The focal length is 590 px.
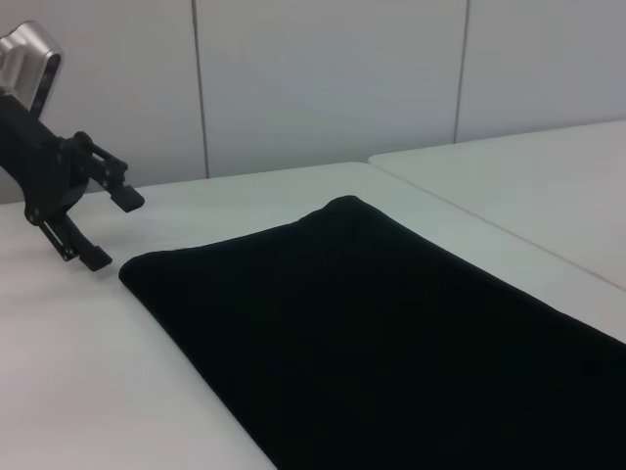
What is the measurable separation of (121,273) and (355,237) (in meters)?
0.216

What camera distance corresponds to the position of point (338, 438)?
32.1 centimetres

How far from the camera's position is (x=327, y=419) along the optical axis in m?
0.334

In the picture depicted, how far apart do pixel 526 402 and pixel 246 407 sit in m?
0.162

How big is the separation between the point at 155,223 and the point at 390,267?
0.264 metres

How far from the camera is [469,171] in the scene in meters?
0.799

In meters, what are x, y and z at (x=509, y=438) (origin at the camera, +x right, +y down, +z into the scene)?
(0.102, 0.108, 0.321)

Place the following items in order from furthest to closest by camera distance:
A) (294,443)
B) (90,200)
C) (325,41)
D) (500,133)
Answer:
1. (500,133)
2. (325,41)
3. (90,200)
4. (294,443)

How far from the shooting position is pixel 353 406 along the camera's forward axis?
34.5cm

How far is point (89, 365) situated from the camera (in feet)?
1.280

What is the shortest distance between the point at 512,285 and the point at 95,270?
0.348m

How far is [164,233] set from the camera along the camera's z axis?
1.971 ft

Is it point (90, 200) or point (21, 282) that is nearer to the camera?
point (21, 282)

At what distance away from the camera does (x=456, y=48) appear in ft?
2.938

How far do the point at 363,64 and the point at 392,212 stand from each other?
301 mm

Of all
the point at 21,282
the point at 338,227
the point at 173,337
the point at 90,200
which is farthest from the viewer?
the point at 90,200

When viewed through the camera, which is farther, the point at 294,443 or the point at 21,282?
the point at 21,282

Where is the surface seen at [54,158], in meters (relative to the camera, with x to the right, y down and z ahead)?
(-0.197, -0.058, 0.446)

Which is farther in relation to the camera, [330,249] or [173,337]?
[330,249]

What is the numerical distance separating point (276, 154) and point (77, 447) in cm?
59.5

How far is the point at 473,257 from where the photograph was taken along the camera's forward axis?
542 mm

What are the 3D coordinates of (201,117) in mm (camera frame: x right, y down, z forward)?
(-160, -162, 806)

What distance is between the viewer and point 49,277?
0.508 metres
